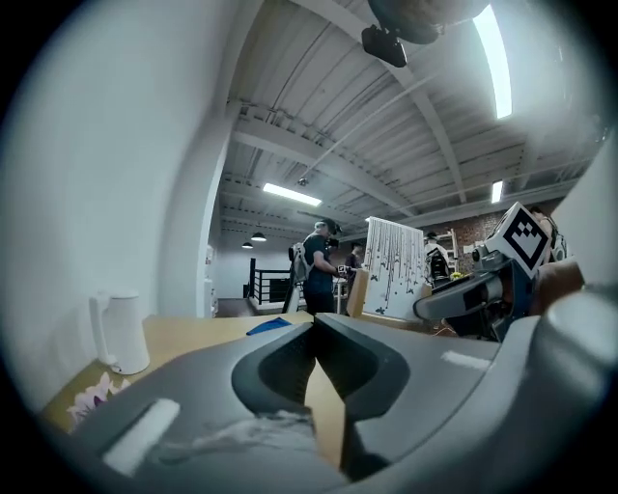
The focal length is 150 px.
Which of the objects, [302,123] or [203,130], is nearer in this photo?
[203,130]

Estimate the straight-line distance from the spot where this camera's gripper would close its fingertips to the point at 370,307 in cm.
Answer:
8.6

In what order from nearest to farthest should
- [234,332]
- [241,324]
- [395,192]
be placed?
[234,332] < [241,324] < [395,192]

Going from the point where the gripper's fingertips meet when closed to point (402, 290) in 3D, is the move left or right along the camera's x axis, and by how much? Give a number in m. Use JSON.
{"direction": "right", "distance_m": 0.109}

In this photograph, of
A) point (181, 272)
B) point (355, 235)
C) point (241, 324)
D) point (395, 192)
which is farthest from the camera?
point (355, 235)

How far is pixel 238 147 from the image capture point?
203.0 cm

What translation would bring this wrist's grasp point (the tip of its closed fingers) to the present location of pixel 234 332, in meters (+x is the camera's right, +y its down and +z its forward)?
(-0.390, 0.396, 0.506)

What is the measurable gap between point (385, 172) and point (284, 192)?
2.08m

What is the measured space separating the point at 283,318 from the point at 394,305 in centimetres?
86.1

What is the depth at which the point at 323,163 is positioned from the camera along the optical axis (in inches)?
81.43

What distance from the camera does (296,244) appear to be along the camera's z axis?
1431mm

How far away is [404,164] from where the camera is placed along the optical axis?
2.30 metres

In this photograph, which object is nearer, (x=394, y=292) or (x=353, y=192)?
(x=394, y=292)

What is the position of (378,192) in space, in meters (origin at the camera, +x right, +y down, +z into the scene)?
(1.430, -1.075, 2.840)

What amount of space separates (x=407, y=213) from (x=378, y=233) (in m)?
4.67

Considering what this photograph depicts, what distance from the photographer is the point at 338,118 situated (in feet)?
5.12

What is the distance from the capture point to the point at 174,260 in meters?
0.85

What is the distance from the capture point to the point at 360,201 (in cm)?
405.2

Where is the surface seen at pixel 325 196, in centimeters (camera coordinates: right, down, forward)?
(42.6, -129.3, 389.9)

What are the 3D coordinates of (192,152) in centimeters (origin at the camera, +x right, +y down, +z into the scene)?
(-103.4, -79.5, 95.1)

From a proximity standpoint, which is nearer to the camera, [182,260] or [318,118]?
[182,260]

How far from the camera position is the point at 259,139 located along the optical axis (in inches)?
61.41

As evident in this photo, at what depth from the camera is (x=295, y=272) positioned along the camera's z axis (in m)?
1.33

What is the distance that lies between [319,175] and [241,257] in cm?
371.5

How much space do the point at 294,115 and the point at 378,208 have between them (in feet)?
12.76

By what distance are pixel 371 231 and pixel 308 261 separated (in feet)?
3.91

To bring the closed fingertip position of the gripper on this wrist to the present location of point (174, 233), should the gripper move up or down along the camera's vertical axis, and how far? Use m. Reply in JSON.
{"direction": "up", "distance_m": 0.122}
